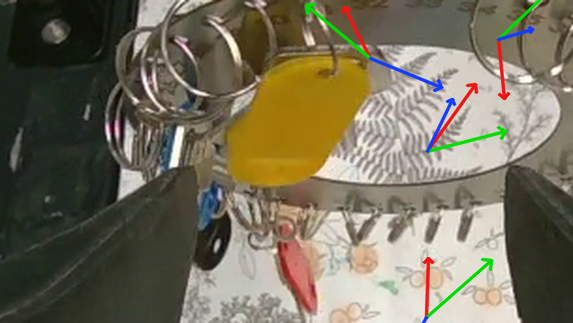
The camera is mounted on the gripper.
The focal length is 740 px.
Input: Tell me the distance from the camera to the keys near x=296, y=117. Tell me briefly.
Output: About 14.7 cm from the camera.
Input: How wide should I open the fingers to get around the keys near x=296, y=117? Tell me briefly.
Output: Around 1.9 cm across.
